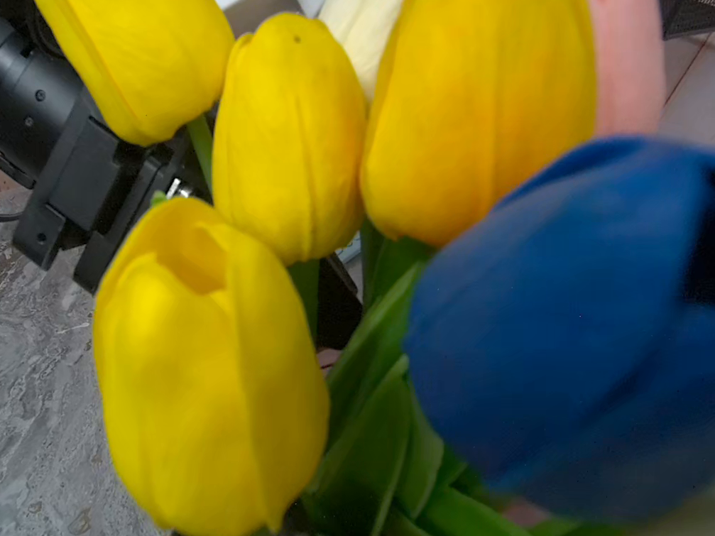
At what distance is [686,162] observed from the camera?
0.048 m

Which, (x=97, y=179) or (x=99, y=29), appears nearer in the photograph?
(x=99, y=29)

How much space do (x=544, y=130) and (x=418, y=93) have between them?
0.019 metres

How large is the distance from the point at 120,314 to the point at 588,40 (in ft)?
0.249

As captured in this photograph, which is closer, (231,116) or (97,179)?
(231,116)

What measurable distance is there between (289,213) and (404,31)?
0.033m

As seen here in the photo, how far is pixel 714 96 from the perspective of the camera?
1.527 feet

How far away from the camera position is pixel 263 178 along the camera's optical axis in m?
0.084

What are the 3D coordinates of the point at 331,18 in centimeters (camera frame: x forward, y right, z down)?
(11.0, -0.7, -5.5)

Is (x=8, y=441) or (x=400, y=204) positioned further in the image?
(x=8, y=441)

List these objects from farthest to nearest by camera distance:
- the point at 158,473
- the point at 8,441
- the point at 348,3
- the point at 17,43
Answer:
the point at 8,441, the point at 17,43, the point at 348,3, the point at 158,473

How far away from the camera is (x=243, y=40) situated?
0.090 meters

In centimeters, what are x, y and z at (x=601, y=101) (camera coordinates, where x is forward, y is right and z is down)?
(9.4, 4.1, -2.8)

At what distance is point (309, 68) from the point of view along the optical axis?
0.272 feet

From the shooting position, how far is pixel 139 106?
0.090 m

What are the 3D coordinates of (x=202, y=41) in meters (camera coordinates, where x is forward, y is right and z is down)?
(0.091, -0.032, -0.043)

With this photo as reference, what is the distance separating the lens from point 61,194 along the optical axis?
0.116 meters

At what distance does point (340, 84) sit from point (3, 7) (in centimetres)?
12.4

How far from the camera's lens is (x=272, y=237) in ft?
0.285

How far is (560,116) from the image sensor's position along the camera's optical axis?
0.254 feet

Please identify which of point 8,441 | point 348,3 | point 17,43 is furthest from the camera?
point 8,441

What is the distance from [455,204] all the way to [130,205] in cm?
9.0
